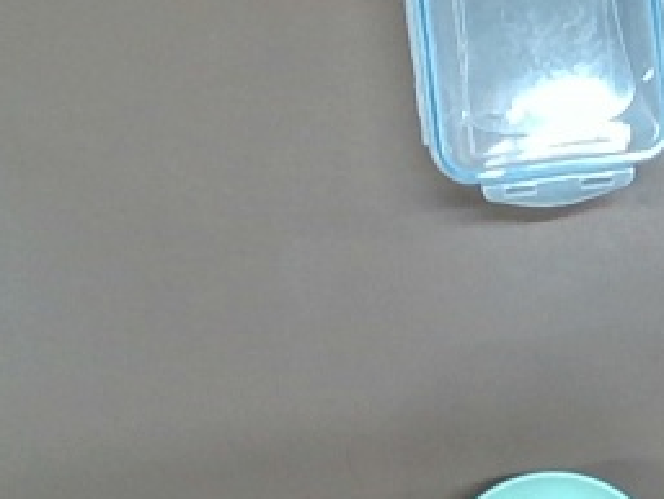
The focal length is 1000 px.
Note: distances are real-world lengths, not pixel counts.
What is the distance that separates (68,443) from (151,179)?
0.171 metres

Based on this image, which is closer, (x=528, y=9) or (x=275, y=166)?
(x=528, y=9)

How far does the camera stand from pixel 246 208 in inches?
24.95

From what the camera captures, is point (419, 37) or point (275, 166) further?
point (275, 166)

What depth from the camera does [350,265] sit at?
0.621 metres

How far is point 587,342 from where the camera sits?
23.34 inches

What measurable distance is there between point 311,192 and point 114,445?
19.9cm

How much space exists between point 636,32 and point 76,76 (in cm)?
33.7

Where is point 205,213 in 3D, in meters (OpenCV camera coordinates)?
(-0.074, -0.021, 0.639)

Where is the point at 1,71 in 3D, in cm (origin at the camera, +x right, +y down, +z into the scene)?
(-19.5, -10.5, 66.5)

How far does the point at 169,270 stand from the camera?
0.642 metres

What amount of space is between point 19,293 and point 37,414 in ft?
0.248

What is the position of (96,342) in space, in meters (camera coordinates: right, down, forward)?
(-0.141, 0.059, 0.649)

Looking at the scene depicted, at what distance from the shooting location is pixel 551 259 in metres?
0.598

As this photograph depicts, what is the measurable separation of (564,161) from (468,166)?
5.2 cm

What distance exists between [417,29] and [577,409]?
241mm

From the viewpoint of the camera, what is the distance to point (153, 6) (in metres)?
0.648

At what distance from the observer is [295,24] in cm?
63.1

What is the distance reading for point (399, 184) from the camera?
61.7cm

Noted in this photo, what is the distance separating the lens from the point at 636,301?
588 millimetres
